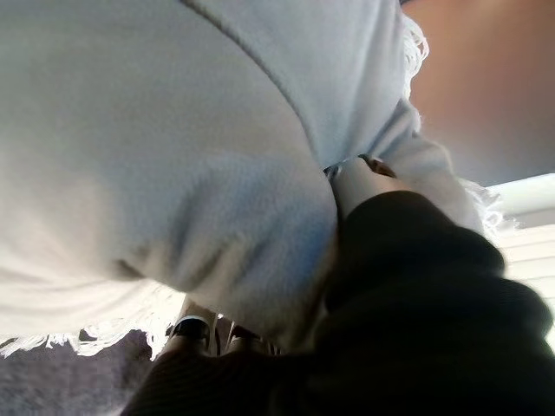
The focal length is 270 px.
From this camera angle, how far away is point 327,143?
8.7cm

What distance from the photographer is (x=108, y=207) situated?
0.183 ft

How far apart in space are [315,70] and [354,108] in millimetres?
20

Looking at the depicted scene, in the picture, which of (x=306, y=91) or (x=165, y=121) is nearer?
(x=165, y=121)

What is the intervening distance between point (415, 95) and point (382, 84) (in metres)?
0.937

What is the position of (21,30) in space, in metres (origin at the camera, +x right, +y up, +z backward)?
(-0.049, 0.035, -0.051)

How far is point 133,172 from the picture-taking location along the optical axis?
0.055 meters

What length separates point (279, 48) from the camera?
7.3cm

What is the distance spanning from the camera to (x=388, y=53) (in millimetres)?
98

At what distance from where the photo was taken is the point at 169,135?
0.057m

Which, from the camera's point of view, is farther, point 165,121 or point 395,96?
point 395,96

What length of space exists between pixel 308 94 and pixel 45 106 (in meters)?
0.064

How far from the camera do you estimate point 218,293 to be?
6.3 cm

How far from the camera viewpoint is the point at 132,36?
5.6 cm

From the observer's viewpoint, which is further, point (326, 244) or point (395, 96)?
point (395, 96)

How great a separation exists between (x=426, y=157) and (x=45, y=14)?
0.107 m

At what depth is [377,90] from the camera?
9.6cm

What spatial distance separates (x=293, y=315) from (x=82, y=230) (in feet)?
0.165

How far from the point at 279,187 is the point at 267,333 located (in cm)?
3.5

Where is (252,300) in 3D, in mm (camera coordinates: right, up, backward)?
(-5, -21, -61)

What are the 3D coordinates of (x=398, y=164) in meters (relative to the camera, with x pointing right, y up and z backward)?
(0.042, 0.016, -0.091)
